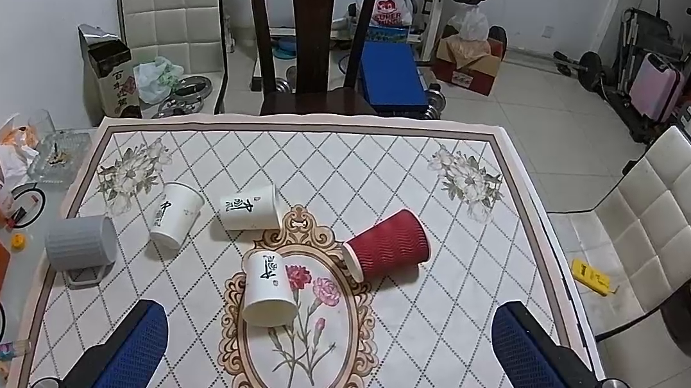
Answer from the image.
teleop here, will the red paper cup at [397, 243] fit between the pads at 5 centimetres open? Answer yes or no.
No.

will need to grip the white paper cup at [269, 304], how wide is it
About 6.2 centimetres.

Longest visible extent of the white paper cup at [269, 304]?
About 10.5 centimetres.

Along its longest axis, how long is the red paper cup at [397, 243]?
About 12.2 centimetres.

